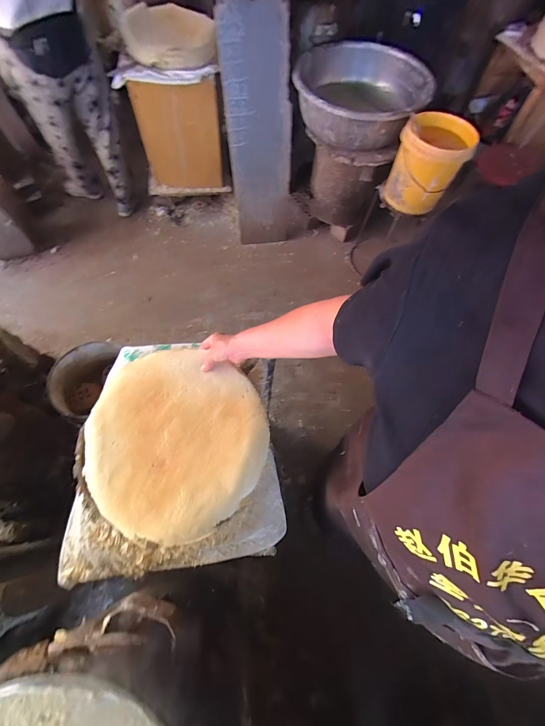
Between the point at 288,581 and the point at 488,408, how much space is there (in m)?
1.163

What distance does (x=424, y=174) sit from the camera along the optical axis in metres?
1.136

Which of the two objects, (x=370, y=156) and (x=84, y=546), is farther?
(x=370, y=156)

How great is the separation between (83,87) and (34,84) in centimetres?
21.4

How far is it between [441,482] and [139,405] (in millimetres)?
563

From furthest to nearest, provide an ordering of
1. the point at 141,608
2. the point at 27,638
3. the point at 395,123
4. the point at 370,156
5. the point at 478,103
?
the point at 478,103 → the point at 370,156 → the point at 395,123 → the point at 27,638 → the point at 141,608

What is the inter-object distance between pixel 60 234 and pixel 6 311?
1.940 feet

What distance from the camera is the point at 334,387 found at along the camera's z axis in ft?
4.669

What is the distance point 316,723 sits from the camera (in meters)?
0.924

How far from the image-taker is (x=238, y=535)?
0.580 meters

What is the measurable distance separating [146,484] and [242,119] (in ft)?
4.949

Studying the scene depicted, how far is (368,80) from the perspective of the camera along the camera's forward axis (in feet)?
4.748

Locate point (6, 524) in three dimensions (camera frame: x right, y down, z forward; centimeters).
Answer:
(-82.9, 50.5, 93.0)

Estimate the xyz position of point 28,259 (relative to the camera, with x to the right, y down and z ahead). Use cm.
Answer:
(-133.0, -56.0, 165.4)

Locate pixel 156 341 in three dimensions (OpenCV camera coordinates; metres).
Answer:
(-0.575, -0.102, 1.506)

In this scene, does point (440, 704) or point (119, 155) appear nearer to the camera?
point (440, 704)

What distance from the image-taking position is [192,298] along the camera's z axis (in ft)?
5.250

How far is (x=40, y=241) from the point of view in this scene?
1691 millimetres

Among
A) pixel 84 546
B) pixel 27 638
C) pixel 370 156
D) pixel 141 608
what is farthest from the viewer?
pixel 370 156

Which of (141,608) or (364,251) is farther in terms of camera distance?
(364,251)

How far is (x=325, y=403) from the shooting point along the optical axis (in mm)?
1388

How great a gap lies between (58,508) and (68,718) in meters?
0.950

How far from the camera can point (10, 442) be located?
1.015m
